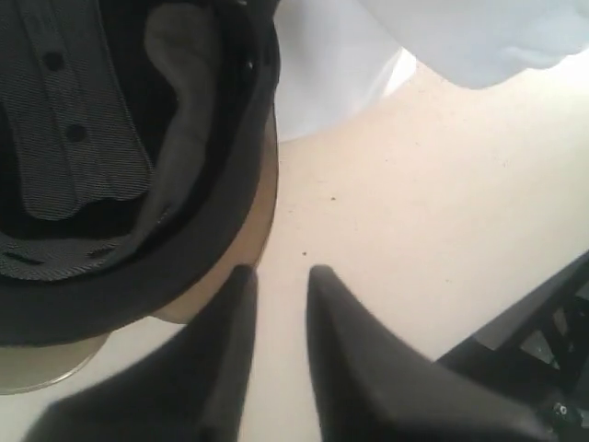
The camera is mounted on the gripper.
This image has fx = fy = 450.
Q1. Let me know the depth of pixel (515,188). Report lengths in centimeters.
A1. It's roughly 44.5 cm from the lens.

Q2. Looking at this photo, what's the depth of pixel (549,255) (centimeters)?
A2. The camera is 44.4 cm from pixel (549,255).

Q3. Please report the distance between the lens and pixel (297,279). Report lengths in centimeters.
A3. It's about 36.1 cm away.

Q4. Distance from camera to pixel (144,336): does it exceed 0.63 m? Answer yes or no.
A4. no

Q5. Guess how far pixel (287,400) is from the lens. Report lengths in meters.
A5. Around 0.342 m.

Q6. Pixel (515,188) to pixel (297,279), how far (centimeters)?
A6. Roughly 24.1 cm in a straight line.

